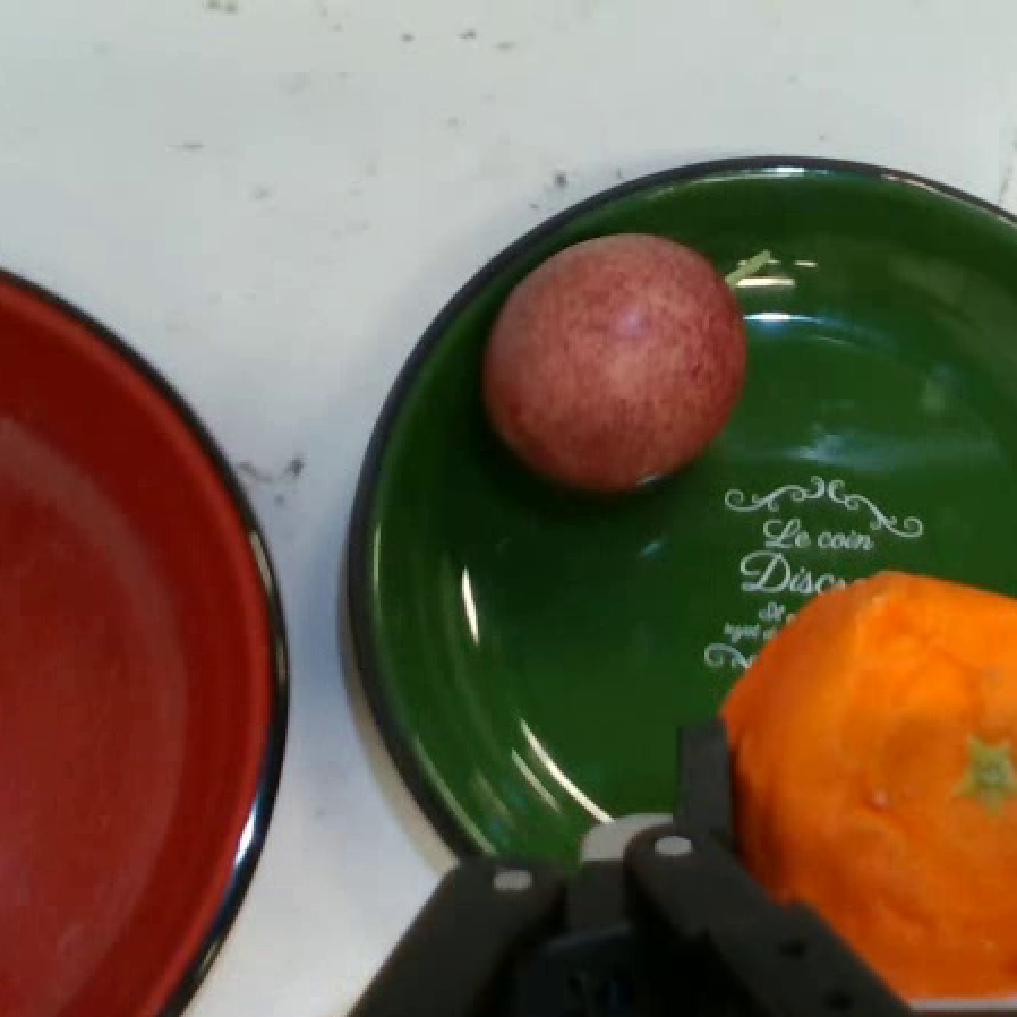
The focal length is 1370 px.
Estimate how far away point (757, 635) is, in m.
0.353
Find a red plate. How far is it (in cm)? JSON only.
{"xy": [62, 682], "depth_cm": 33.0}
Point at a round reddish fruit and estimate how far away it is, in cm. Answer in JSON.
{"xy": [617, 361], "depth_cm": 31.7}
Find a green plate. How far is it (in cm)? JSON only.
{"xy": [562, 657], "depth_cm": 34.6}
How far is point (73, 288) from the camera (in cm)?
37.3
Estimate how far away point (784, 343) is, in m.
0.383
